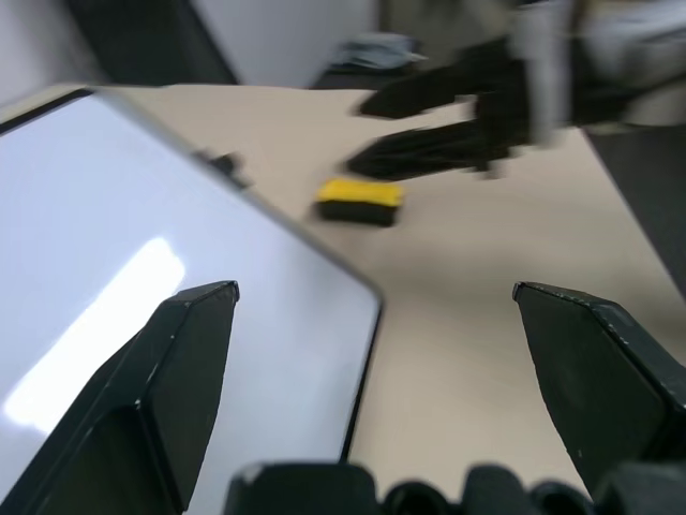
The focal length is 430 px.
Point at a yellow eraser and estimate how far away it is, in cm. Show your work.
Location: (344, 190)
Edge pixels: (320, 189), (402, 195)
Apparent span = sqrt((402 - 320)**2 + (195 - 189)**2) = 82 px
Physical span ~ 7.3 cm
Distance = focal length * physical span / apparent span = 430 * 7.3 / 82 = 38.3 cm
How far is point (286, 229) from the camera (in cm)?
24.9
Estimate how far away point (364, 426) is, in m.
0.207
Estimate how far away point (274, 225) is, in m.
0.245
